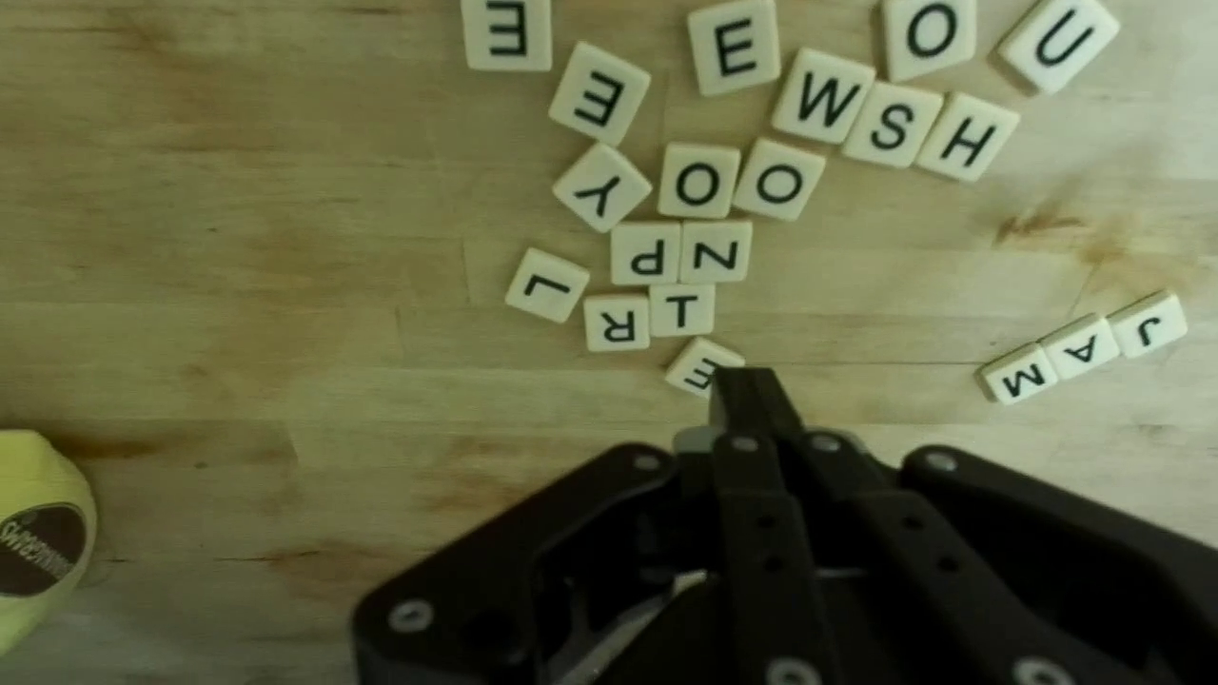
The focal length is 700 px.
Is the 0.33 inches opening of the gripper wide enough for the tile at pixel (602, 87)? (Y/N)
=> N
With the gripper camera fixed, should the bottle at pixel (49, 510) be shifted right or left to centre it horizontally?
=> right
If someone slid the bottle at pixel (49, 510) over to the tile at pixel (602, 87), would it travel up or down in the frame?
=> up
